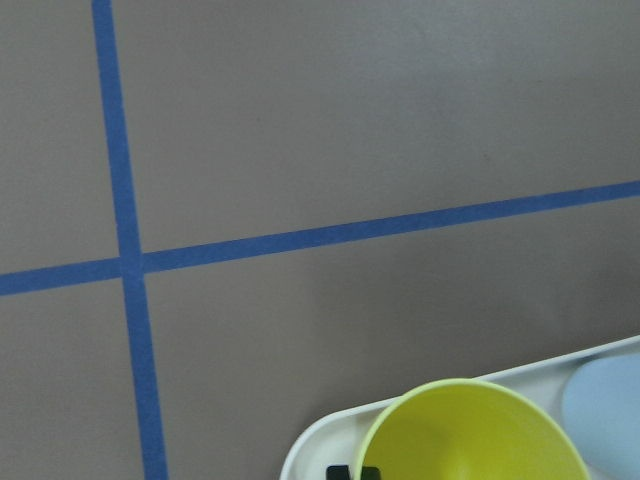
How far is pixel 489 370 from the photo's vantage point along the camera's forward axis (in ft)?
0.851

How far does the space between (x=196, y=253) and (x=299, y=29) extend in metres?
0.149

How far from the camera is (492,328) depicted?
265 mm

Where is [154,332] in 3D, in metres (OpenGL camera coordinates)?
(-0.080, -0.043, -0.225)

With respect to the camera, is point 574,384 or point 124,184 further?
point 574,384

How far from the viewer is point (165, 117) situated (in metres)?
0.249

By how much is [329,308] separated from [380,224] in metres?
0.056

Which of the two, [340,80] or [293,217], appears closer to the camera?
[293,217]

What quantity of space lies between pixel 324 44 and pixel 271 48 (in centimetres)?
3.3

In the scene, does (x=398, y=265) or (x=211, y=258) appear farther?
(x=398, y=265)

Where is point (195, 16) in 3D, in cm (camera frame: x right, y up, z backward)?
(-7.1, 12.9, -26.5)

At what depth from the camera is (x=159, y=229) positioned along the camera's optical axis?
0.236 m

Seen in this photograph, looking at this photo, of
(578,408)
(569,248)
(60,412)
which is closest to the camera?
(60,412)

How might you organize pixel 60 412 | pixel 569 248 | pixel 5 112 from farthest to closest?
pixel 569 248 > pixel 5 112 > pixel 60 412

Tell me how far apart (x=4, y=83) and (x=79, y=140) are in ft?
0.154

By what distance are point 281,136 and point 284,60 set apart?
0.048 meters

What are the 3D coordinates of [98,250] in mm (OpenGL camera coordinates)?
(-108, -4, -227)

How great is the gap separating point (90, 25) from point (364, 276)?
0.201 m

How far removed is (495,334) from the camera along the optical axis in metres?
0.265

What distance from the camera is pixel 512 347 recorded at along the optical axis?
265mm

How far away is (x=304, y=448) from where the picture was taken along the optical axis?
22.3 centimetres

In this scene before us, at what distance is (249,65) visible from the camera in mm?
266

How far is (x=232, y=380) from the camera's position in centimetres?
22.8
